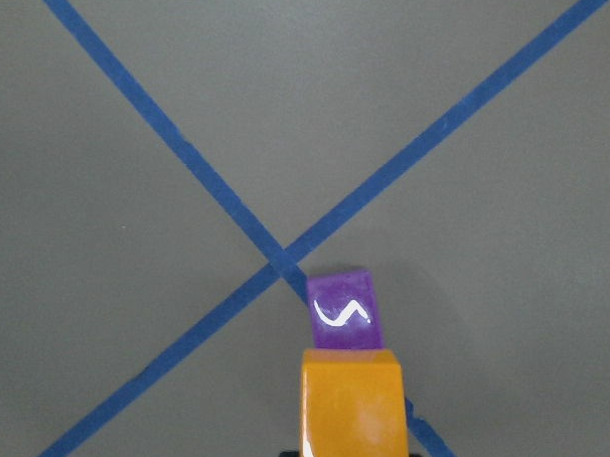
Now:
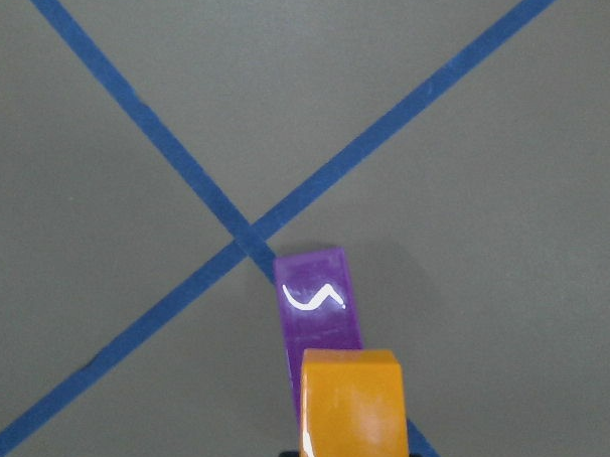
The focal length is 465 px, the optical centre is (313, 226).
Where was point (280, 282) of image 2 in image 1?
[311, 301]
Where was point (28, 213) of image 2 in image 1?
[85, 241]
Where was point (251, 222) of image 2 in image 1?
[284, 247]
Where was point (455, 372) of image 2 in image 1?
[471, 382]
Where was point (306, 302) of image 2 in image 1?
[335, 319]
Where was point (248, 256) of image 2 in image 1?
[281, 277]
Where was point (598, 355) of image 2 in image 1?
[603, 366]
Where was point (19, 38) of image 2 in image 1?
[75, 84]
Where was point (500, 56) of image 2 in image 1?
[510, 93]
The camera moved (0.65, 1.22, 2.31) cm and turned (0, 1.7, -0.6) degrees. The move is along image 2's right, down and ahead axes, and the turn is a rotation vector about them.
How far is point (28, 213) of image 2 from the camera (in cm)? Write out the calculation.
Match in image 1: (85, 241)
Lens distortion: small
Corrected for the turn = (85, 241) rotated by (0, -1.7, 0.6) degrees = (67, 239)
Shift in x = 67 - 28 = 39 px
Pixels from centre = 67 - 313 = -246 px
Depth = (focal length * move right - pixels from centre * move ahead) / shift = (465 * 0.65 - (-246) * 2.31) / 39 = (302.25 - (-568.26)) / 39 = 870.51 / 39 = 22.3 cm
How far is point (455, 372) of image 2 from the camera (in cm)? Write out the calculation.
Match in image 1: (471, 382)
Lens distortion: small
Corrected for the turn = (471, 382) rotated by (0, -1.7, 0.6) degrees = (454, 382)
Shift in y = 382 - 372 = 10 px
Pixels from centre = 382 - 226 = 156 px
Depth = (focal length * move down - pixels from centre * move ahead) / shift = (465 * 1.22 - 156 * 2.31) / 10 = (567.3 - 360.36) / 10 = 206.94 / 10 = 20.7 cm
